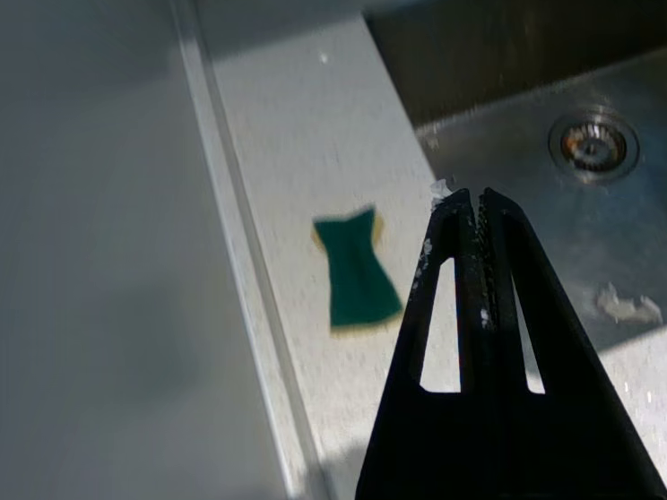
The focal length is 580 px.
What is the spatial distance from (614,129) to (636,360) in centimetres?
44.7

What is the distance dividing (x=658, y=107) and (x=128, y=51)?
2.190 ft

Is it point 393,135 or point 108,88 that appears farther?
point 393,135

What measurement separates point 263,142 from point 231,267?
0.501ft

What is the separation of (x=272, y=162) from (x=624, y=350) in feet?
1.091

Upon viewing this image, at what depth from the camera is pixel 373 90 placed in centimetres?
55.3

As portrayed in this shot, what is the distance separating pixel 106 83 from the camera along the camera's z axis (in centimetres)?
33.7

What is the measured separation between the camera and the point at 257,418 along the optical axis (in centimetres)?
37.0

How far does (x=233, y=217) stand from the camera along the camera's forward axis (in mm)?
462

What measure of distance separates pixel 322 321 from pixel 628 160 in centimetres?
49.6

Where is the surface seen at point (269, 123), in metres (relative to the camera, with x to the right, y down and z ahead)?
(-0.057, -0.117, 0.549)

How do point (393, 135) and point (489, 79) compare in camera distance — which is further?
point (489, 79)

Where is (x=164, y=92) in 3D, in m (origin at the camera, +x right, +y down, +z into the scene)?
(-0.118, -0.113, 0.435)

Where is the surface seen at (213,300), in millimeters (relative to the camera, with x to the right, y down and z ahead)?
(-72, 31, 375)

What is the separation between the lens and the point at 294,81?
0.567 m

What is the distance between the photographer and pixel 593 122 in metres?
0.745

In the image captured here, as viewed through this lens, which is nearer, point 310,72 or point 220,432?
point 220,432

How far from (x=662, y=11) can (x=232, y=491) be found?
75.5 centimetres

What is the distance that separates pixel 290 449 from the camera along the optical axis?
384 mm

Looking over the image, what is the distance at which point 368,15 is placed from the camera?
0.601 metres

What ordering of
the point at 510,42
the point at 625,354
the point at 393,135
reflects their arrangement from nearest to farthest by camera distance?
the point at 625,354, the point at 393,135, the point at 510,42

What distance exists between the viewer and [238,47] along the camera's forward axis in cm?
59.4

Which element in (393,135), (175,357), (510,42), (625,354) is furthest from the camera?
(510,42)
